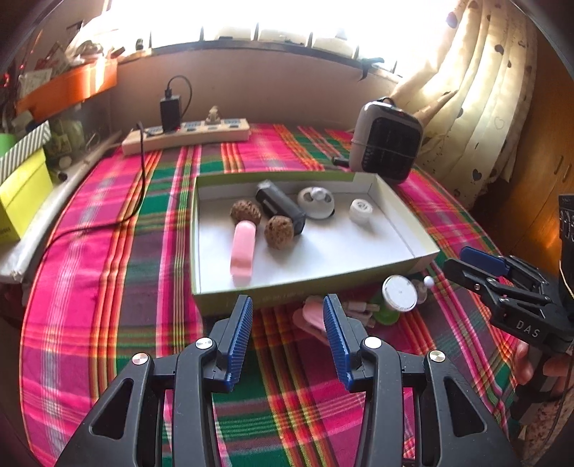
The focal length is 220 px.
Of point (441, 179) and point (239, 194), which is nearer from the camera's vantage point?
point (239, 194)

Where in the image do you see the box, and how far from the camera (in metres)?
[413, 248], 0.237 metres

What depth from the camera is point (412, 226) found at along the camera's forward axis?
0.234 m

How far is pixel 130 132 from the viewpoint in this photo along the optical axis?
428 millimetres

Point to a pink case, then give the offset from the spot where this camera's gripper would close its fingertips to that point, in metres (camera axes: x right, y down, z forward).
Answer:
(243, 248), offset (-0.034, -0.031, 0.044)

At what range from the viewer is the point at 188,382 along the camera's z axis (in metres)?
0.055

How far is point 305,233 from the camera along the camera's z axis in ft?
0.757

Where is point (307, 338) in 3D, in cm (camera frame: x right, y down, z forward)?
(1.6, 7.1, 15.6)

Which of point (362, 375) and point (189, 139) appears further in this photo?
point (189, 139)

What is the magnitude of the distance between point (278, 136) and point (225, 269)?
1.139 feet

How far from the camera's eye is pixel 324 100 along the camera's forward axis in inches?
20.07

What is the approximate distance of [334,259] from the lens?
0.213 m

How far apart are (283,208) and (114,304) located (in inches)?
7.19

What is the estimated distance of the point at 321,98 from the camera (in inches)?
19.82

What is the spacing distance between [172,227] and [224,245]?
0.211ft

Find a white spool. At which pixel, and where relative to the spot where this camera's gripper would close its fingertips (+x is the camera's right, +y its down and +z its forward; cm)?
[361,210], offset (8.6, -7.4, 11.4)

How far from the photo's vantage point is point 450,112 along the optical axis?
17.63 inches

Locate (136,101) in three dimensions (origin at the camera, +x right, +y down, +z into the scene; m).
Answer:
(-0.385, -0.365, 0.379)

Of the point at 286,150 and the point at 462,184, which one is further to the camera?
the point at 462,184

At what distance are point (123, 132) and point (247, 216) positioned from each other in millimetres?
538
